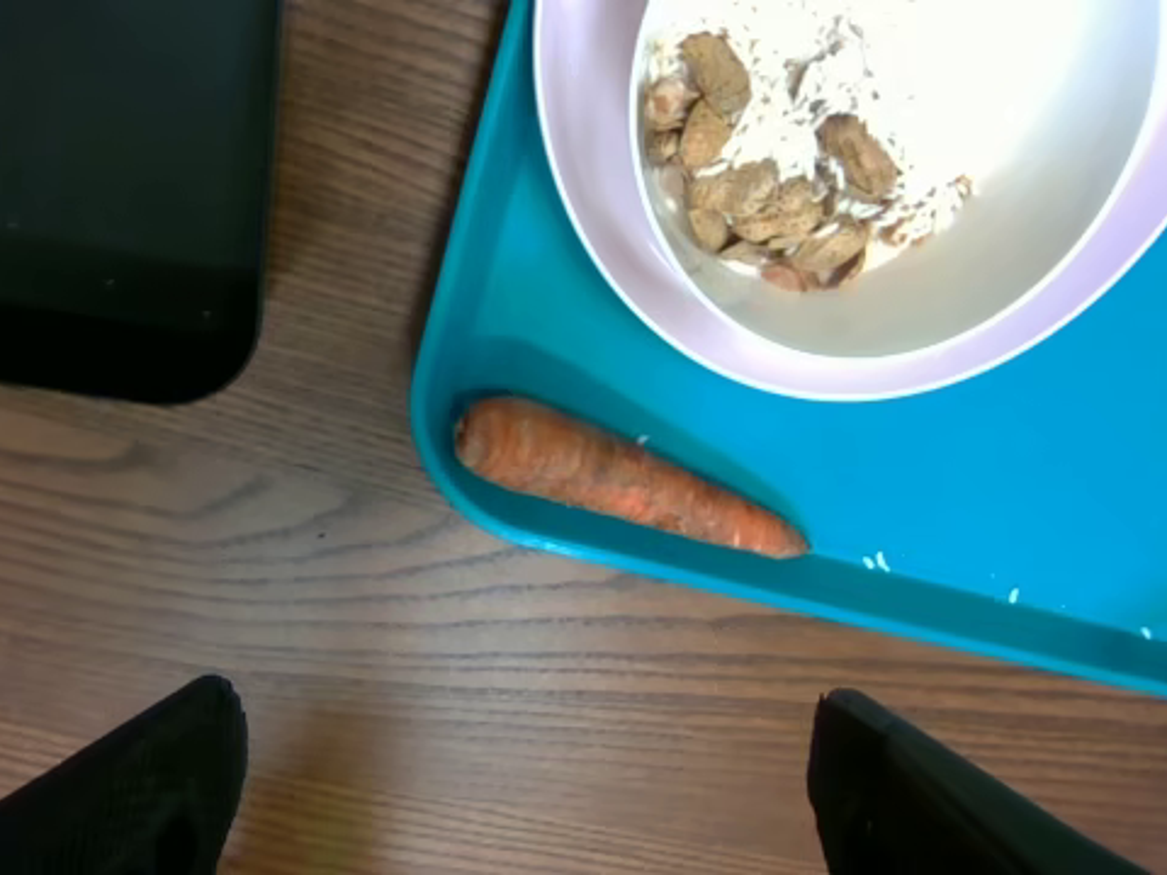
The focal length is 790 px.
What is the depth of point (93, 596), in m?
0.262
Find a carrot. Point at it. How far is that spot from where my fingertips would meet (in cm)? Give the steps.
Where the fingertips would meet: at (522, 719), depth ≈ 9.5 cm
Carrot: at (540, 453), depth ≈ 22.4 cm
Ahead = object depth - fingertip depth = 22.4 - 9.5 = 12.9 cm
Right of the fingertips ≈ 0.4 cm
Down from the fingertips ≈ -3.0 cm
Straight-line distance = sqrt(ahead^2 + right^2 + down^2) = sqrt(12.9^2 + 0.4^2 + (-3.0)^2) = 13.3 cm
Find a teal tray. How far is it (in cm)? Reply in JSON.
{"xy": [1049, 511], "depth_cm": 27.6}
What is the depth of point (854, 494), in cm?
26.8
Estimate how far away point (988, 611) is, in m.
0.285
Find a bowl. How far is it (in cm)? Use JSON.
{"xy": [881, 341], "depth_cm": 20.2}
